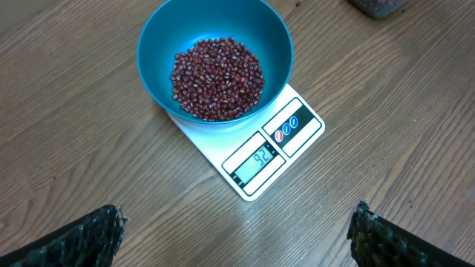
distance, fingertips to the white scale near (x=251, y=147)	9 inches
the blue bowl near (x=187, y=21) left or right of hand	Left
Hand cam up/down from the tool axis for the blue bowl near (x=187, y=21)	Up
fingertip plane to the blue bowl near (x=187, y=21)	10 inches
